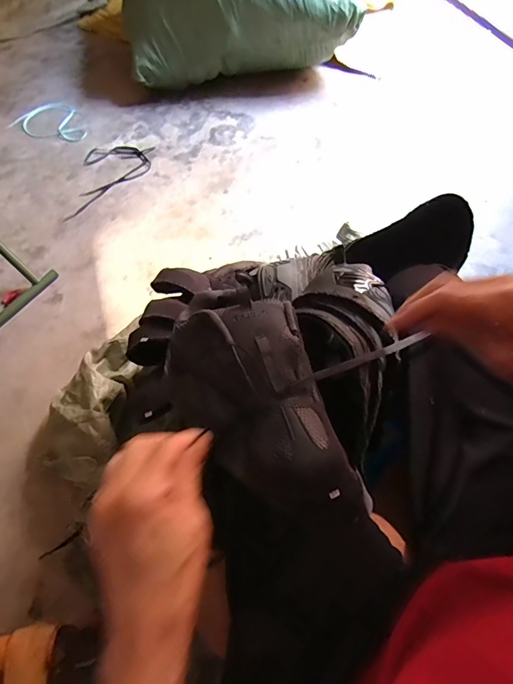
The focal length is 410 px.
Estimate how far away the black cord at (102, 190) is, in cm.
122.6
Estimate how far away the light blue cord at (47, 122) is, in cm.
134.1
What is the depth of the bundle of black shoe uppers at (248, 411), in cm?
39.8
